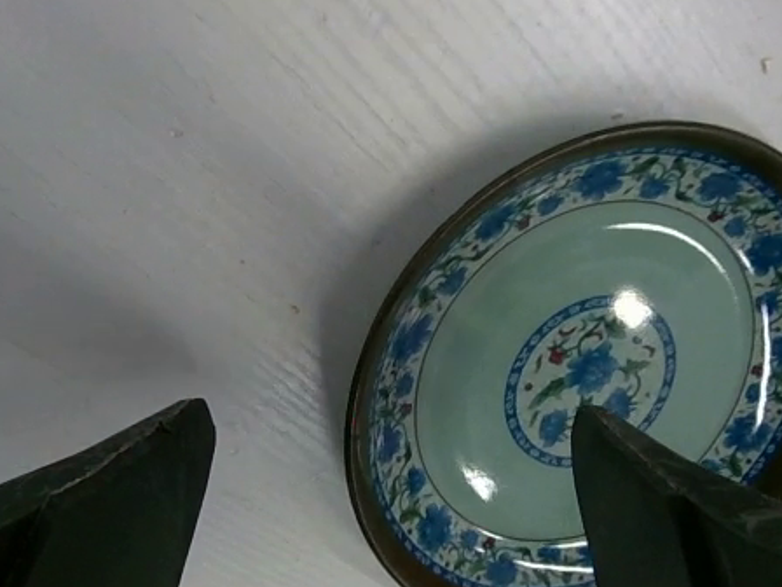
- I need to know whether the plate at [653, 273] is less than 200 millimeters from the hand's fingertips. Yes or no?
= yes
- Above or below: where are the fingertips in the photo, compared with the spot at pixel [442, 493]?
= above
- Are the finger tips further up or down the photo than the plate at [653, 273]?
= down
